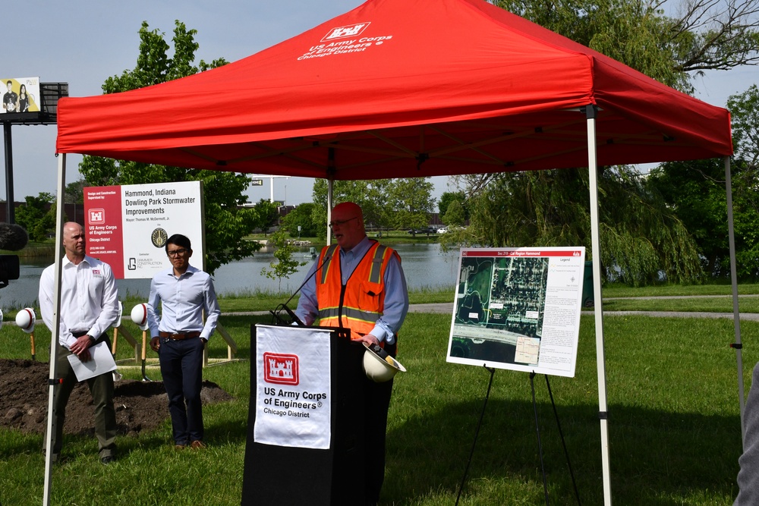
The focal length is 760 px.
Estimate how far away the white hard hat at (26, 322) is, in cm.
875.0
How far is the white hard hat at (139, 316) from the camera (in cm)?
919.5
